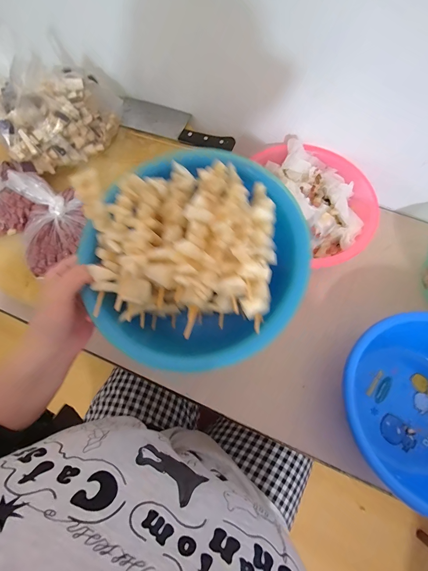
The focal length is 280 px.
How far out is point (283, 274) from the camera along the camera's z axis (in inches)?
10.56

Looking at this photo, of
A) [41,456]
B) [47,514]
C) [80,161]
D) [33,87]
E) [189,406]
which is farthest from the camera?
[189,406]

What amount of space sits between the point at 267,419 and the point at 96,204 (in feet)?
1.131

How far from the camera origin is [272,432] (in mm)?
379

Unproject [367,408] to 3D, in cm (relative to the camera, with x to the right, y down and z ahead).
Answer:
(21.4, 17.2, 38.9)

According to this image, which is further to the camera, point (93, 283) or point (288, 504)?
point (288, 504)

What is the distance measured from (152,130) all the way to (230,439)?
61.6 centimetres

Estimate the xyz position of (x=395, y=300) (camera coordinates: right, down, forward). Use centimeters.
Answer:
(28.8, 2.4, 44.2)

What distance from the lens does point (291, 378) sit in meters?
0.409

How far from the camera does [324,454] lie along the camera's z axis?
36.8cm

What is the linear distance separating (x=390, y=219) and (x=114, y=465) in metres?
0.571

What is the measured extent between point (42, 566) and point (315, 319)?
0.400m

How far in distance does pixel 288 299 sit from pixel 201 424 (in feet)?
1.565

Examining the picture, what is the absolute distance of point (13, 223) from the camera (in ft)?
1.353

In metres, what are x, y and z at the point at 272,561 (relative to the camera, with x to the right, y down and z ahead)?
(0.043, 0.204, 0.206)

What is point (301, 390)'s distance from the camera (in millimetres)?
402

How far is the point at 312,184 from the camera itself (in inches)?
17.30

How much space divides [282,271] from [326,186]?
0.244 m

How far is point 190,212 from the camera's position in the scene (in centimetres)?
25.8

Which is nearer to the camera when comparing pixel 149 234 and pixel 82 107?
pixel 149 234

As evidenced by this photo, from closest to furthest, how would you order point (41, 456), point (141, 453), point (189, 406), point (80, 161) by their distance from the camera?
point (41, 456) → point (141, 453) → point (80, 161) → point (189, 406)

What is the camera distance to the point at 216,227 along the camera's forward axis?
24.8 cm

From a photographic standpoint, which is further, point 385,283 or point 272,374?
point 385,283
